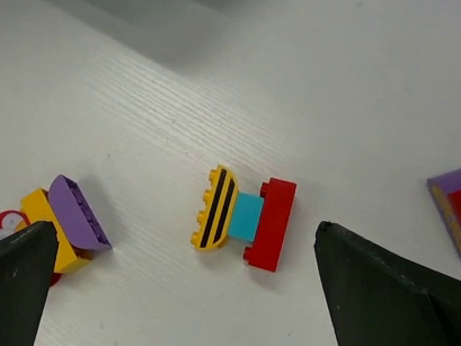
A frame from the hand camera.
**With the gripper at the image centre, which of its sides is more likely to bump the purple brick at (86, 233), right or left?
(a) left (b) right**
(a) left

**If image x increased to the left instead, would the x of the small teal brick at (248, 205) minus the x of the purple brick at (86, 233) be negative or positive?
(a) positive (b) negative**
(b) negative

